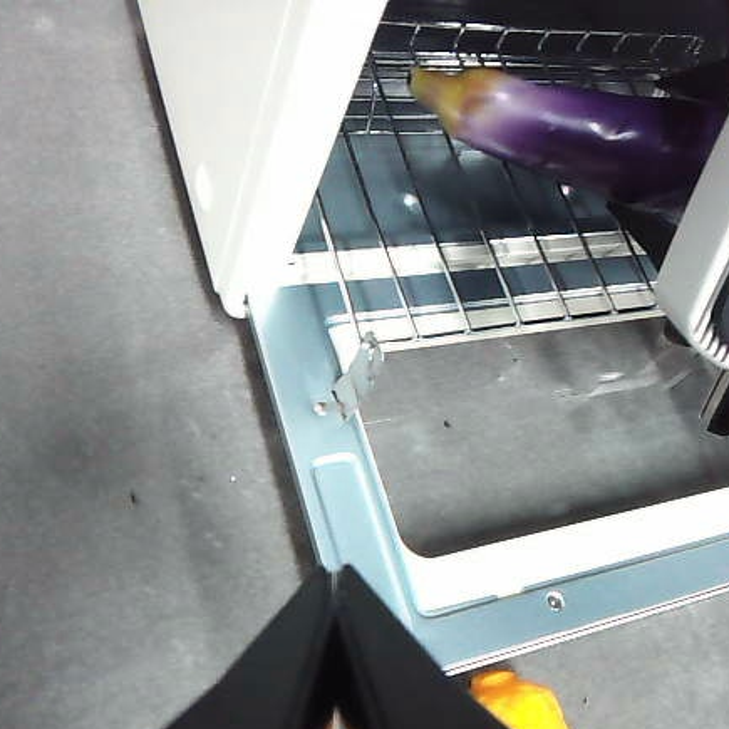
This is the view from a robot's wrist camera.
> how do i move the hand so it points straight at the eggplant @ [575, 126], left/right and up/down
Shift it 0.082 m right and 0.068 m up.
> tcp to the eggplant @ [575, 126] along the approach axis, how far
Close to 0.178 m.
